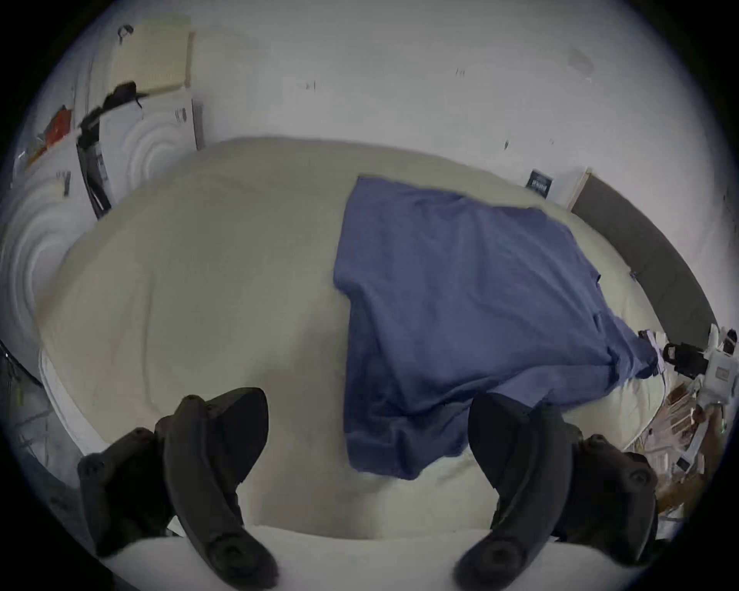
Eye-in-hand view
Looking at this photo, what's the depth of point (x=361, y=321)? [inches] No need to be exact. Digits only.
8
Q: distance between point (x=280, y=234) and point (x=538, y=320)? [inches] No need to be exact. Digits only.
15
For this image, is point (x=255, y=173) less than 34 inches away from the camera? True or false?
true
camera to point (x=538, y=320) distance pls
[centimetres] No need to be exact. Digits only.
24
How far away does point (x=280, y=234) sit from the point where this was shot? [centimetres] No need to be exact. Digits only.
27
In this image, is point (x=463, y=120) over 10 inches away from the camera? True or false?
true
